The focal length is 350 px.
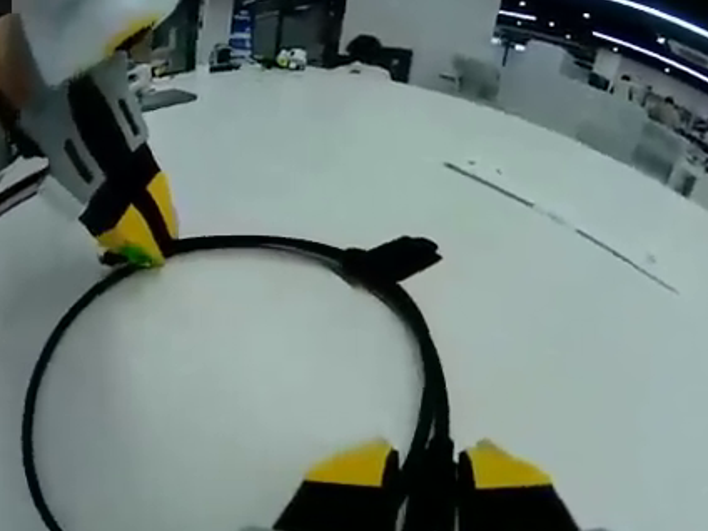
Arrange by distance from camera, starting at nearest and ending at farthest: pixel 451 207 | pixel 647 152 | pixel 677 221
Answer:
pixel 451 207
pixel 677 221
pixel 647 152

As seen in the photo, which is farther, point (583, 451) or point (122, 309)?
point (122, 309)

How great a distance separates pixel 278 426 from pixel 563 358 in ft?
0.483

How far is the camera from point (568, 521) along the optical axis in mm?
51

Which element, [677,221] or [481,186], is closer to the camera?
[481,186]

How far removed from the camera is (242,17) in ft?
14.817

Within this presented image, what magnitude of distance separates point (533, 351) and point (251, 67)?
5.312 ft

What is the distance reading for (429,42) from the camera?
2479 mm

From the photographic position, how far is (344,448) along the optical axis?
121 millimetres

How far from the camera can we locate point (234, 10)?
14.665 feet

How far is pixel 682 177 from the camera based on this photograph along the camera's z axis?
4.468 ft

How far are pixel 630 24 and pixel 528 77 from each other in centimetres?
484.6

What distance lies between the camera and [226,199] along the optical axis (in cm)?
27.8

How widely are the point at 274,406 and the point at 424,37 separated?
3.103 metres

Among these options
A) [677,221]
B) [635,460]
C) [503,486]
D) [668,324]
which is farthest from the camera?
[677,221]

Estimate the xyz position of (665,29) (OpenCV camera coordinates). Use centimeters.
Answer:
(413.8, -355.6, 262.0)

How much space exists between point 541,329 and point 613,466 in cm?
9.1

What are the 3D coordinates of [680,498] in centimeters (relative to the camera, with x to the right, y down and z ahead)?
(14.3, 11.1, 8.0)

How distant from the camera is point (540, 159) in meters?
0.484

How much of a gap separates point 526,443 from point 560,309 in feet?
0.343

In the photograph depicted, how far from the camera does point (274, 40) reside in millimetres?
4602

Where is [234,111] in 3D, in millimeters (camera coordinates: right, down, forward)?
(-226, -274, 568)

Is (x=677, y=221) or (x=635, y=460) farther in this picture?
(x=677, y=221)
